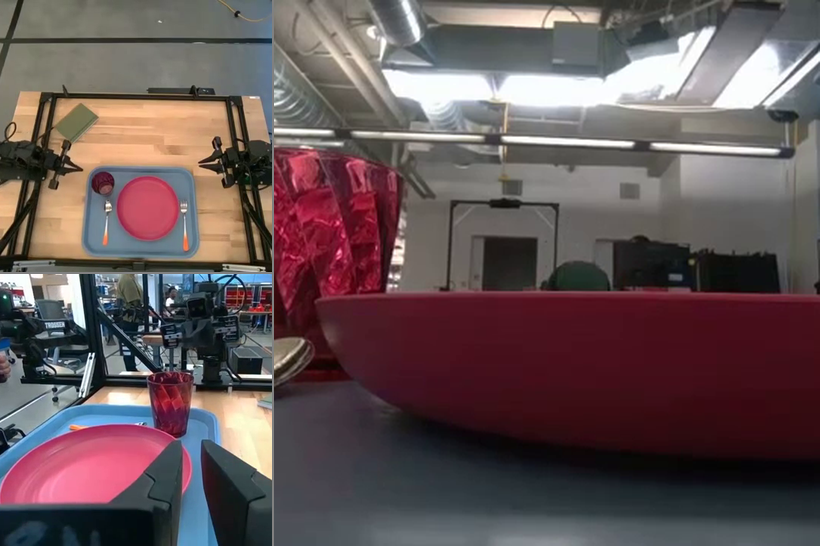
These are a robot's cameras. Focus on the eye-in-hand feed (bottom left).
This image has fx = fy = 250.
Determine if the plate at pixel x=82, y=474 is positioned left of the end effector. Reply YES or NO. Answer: YES
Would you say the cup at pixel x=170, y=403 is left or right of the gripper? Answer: Compared with the jaws, the cup at pixel x=170, y=403 is off to the left.
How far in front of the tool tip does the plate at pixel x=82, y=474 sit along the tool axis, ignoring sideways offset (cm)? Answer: In the gripper's forward direction, the gap from the tips to the plate at pixel x=82, y=474 measures 21.8 centimeters.
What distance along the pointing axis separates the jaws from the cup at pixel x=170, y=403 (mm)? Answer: The approach-axis offset between the TCP and the cup at pixel x=170, y=403 is 334 millimeters.
